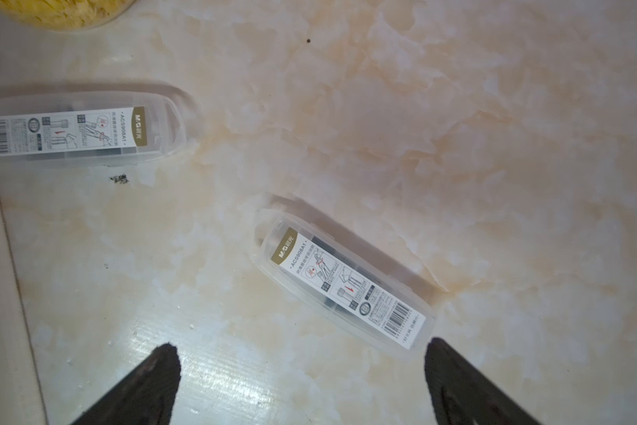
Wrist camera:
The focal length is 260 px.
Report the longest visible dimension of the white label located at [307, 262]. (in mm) 113
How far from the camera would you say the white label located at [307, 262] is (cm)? 17.9
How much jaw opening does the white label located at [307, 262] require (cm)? 2.5
